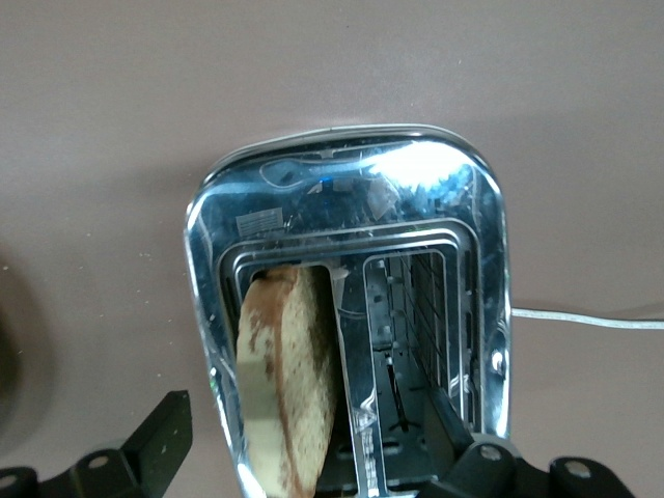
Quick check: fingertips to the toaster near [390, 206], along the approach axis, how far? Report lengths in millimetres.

18 mm

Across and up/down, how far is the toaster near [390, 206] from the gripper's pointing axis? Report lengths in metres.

0.035 m right; 0.077 m up

